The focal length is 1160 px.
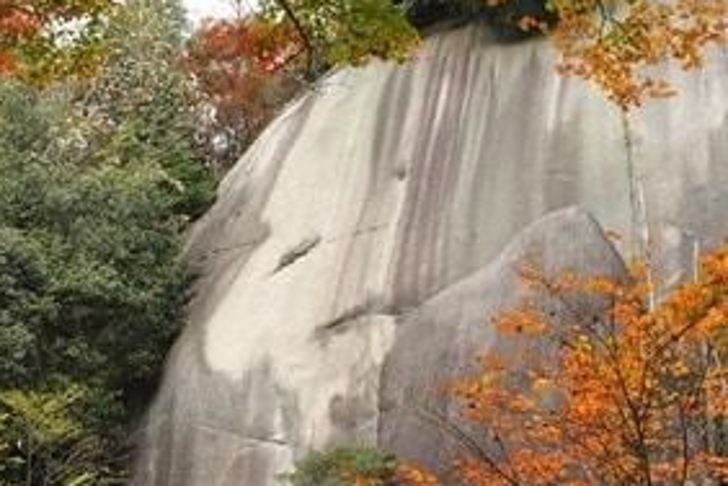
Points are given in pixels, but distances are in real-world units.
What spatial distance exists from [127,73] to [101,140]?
6.13 ft

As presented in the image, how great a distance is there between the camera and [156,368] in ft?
59.8

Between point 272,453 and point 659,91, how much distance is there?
8.99 metres

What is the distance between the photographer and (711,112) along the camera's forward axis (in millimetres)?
16482

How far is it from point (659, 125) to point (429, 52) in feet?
15.1

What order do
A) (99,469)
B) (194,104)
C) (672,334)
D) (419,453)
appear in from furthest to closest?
1. (194,104)
2. (99,469)
3. (419,453)
4. (672,334)

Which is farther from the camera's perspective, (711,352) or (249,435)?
(249,435)

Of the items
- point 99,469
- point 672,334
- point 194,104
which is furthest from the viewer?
point 194,104

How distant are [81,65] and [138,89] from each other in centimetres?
1615

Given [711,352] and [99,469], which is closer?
[711,352]

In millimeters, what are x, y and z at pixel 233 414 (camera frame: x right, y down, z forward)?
(-1868, 2462, 16452)

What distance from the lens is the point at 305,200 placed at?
61.8 ft

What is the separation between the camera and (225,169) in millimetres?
24330

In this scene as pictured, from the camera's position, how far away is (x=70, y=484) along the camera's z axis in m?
15.3

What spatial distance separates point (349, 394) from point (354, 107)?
5779mm

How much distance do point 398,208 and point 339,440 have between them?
4.08 meters

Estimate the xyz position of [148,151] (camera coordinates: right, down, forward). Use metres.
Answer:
(-3.90, -1.65, 21.00)

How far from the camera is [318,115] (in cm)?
2007

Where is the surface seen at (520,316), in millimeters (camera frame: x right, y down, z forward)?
(861, 408, 6373)

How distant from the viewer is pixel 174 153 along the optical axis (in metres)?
21.9

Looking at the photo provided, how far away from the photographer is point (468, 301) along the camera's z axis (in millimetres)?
15029

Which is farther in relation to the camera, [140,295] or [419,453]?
[140,295]

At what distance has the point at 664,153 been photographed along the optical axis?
16.4m
